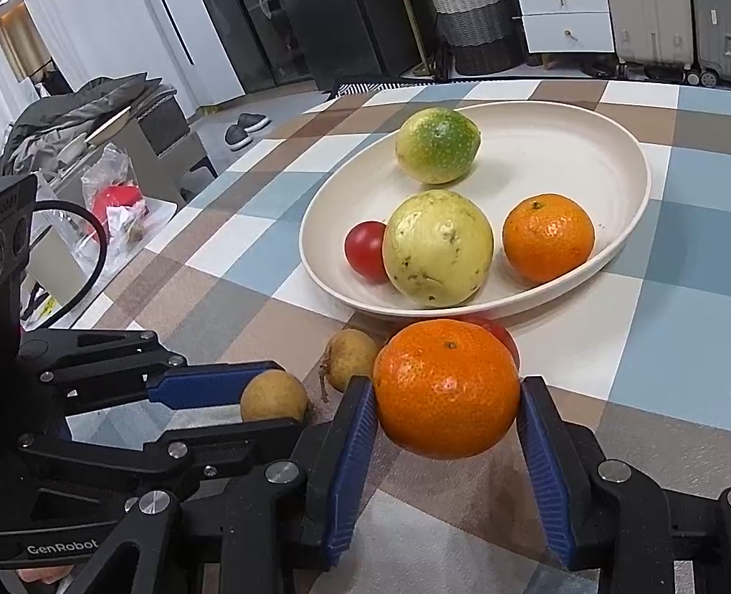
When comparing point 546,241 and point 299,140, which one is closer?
point 546,241

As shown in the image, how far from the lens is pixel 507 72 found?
1.893 m

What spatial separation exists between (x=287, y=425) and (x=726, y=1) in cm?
190.3

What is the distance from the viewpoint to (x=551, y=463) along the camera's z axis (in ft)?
0.263

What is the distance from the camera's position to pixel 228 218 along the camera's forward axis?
0.403 metres

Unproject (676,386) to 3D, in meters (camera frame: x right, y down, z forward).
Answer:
(0.124, 0.038, 0.144)

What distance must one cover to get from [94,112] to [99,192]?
3.351 ft

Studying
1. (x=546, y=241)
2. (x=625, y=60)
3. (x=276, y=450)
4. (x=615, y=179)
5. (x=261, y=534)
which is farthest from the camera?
(x=625, y=60)

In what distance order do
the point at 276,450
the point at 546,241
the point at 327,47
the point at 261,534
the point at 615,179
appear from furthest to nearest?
the point at 327,47 → the point at 615,179 → the point at 546,241 → the point at 276,450 → the point at 261,534

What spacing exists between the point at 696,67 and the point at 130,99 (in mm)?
2405

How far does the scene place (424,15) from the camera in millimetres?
2114

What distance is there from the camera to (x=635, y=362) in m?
0.160

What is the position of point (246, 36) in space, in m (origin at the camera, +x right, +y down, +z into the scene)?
(-1.010, -1.980, 2.905)

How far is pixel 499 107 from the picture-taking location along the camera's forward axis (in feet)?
1.020

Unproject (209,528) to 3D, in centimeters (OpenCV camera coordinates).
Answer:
(-3.3, 4.5, 7.5)

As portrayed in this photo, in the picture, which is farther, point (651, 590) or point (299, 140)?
point (299, 140)

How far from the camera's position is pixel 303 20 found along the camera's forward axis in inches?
91.59

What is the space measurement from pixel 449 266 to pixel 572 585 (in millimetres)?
140

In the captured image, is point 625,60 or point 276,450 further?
point 625,60

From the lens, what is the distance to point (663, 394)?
0.474 ft

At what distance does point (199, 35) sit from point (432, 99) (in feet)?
11.937

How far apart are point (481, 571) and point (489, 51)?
2.263 metres

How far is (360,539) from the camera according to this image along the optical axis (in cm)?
15.8
